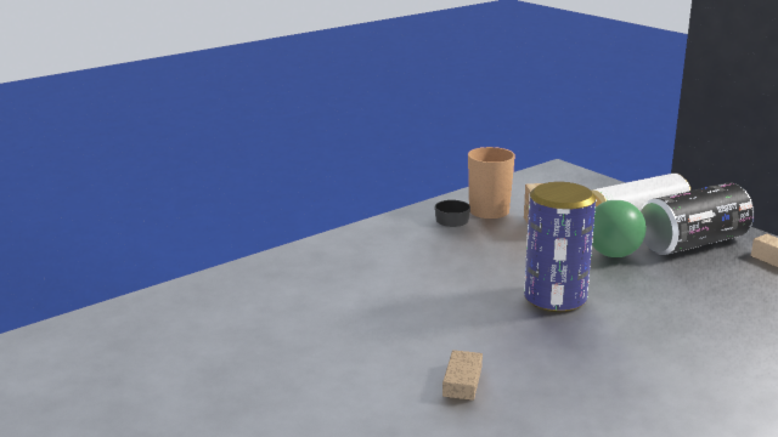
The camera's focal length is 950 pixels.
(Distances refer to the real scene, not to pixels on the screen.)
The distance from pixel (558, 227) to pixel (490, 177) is 0.25 m.
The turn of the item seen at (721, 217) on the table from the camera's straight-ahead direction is 64 deg.
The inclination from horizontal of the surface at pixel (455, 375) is 0 deg.
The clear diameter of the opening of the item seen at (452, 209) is 0.04 m.
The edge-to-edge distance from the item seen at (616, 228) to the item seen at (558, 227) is 0.07 m.
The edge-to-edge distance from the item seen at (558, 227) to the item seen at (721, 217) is 0.13 m.
